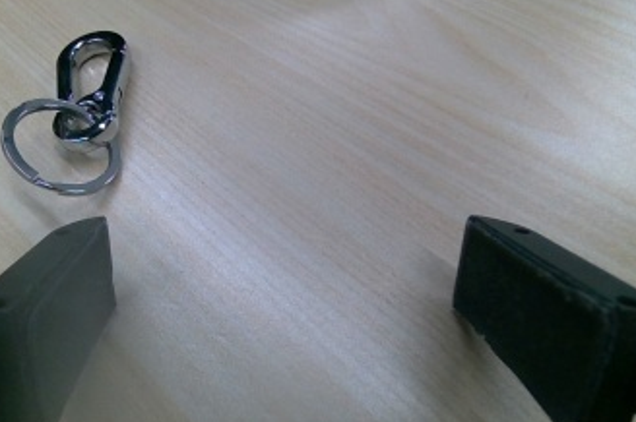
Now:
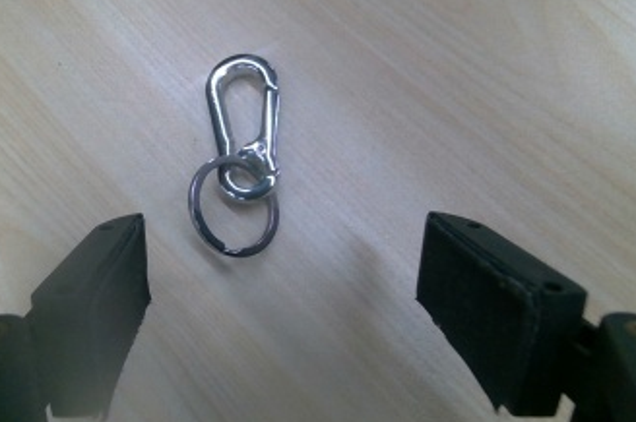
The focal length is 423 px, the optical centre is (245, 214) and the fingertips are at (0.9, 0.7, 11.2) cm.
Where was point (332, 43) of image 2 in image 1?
[189, 27]
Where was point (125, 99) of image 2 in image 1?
out of view
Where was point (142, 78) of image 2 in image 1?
[2, 61]
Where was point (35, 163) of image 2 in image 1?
out of view
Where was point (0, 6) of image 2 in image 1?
out of view
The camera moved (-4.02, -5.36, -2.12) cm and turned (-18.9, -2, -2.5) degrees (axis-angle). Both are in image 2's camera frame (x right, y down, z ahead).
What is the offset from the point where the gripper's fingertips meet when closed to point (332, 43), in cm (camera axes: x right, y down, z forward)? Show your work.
In image 1: (189, 27)
Lens distortion: small
Without the rotation = (189, 27) rotated by (18.9, 2, 2.5) degrees = (206, -178)
Parallax in y = -178 - 43 = -221 px
Pixels from centre = -178 - 214 = -392 px
Depth = (focal length · move down - pixels from centre · move ahead) / parallax = (423 · (-5.36) - (-392) · (-2.12)) / (-221) = (-2267.28 - 831.04) / (-221) = -3098.32 / (-221) = 14.0 cm
Right of the camera = (x - centre x) · depth / focal length = (332 - 245) · 14.0 / 423 = 2.9 cm
Down from the camera = (y - centre y) · depth / focal length = (43 - 214) · 14.0 / 423 = -5.7 cm
Offset = (right, down, depth) - fingertips = (2.9, -5.7, 14.0) - (0.9, 0.7, 11.2) = (2.0, -6.4, 2.8) cm
Would closing now pinch that exact spot? no
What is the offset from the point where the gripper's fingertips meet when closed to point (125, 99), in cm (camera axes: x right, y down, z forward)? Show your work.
In image 1: out of view, so can't triangulate
Estimated depth ≈ 14.0 cm
Right of the camera = (x - centre x) · depth / focal length = (125 - 245) · 14.0 / 423 = -4.0 cm
Down from the camera = (y - centre y) · depth / focal length = (99 - 214) · 14.0 / 423 = -3.8 cm
Offset = (right, down, depth) - fingertips = (-4.0, -3.8, 14.0) - (0.9, 0.7, 11.2) = (-4.9, -4.5, 2.8) cm
Would closing now pinch that exact spot? no
